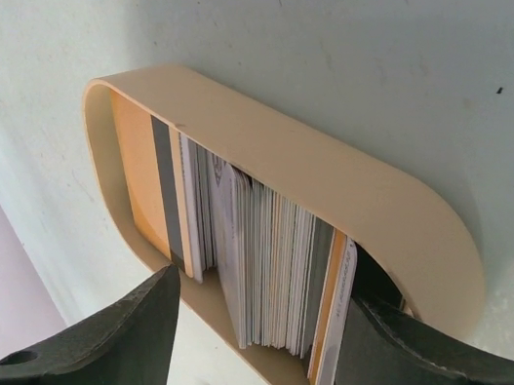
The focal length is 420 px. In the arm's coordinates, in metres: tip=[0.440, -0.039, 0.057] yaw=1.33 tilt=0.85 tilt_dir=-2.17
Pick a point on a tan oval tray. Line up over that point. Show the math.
Tan oval tray: pixel (356, 191)
Going straight down, the gripper lands at: (269, 261)
Offset right in the image ≈ 0.026 m
Offset up in the image ≈ 0.037 m
Image right, in the arm's axes = (cos(yaw), sin(yaw)) = (cos(1.33), sin(1.33)) = (0.238, 0.971)
Image up, in the arm's axes = (-sin(yaw), cos(yaw)) = (-0.971, 0.238)
Move = offset right × image right + offset up × image up = 0.026 × (0.238, 0.971) + 0.037 × (-0.971, 0.238) = (-0.030, 0.034) m
Goal = tip + move = (0.440, -0.039) + (-0.030, 0.034) = (0.410, -0.005) m
Length of the move = √((-0.030)² + 0.034²) = 0.045 m
Lined up already (within 0.02 m)? 0.045 ≥ 0.02, so no
